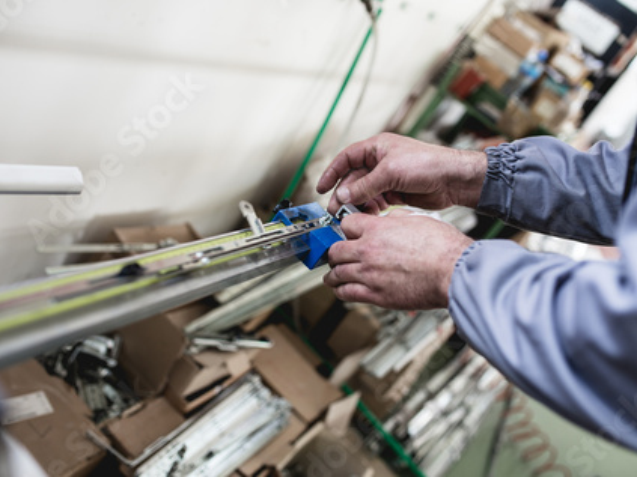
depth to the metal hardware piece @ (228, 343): 123.3 cm
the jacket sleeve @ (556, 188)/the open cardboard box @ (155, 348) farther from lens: the open cardboard box
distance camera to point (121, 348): 121.8 cm
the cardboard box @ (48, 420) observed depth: 97.1 cm
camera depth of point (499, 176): 89.0 cm
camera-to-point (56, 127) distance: 90.4 cm
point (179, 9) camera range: 93.7 cm
